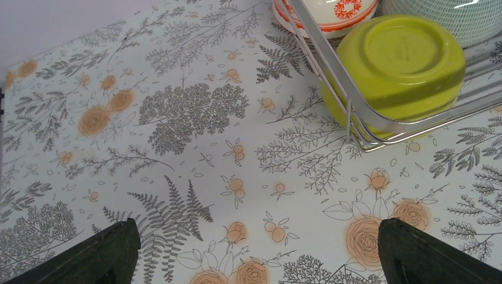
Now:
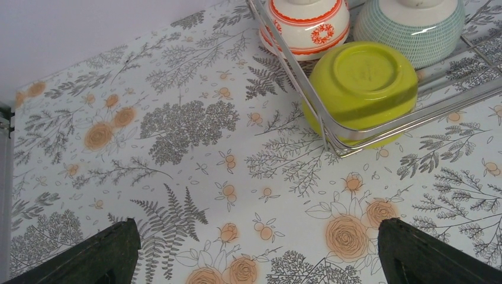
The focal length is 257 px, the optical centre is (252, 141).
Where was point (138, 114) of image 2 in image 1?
[136, 97]
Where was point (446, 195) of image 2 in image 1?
[488, 197]
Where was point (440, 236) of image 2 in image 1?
[480, 245]
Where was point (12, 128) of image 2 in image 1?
[2, 111]
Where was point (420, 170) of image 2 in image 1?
[457, 168]
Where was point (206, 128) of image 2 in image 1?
[212, 114]
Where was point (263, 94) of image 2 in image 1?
[276, 77]
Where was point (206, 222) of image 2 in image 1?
[211, 220]
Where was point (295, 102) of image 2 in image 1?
[313, 87]
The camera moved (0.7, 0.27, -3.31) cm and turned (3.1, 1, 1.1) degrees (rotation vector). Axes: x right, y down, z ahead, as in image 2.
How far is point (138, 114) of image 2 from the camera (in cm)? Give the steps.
In image 1: (136, 97)
Lens distortion: small
Corrected for the turn = (136, 97) rotated by (-3.1, -1, -1.1) degrees = (131, 113)
Shift in x = 131 - 138 = -7 px, too small to triangulate
Depth by eye ≈ 34.4 cm
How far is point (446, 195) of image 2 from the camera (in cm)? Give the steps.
In image 1: (488, 197)
Lens distortion: small
Corrected for the turn = (488, 197) rotated by (-3.1, -1, -1.1) degrees = (484, 206)
Shift in x = 484 - 446 = 38 px
Pixels from centre = 484 - 252 = 232 px
Depth = (focal length × move right - pixels from centre × move ahead) / shift = (257 × 0.7 - 232 × (-3.31)) / 38 = (179.9 - (-767.92)) / 38 = 947.82 / 38 = 24.9 cm
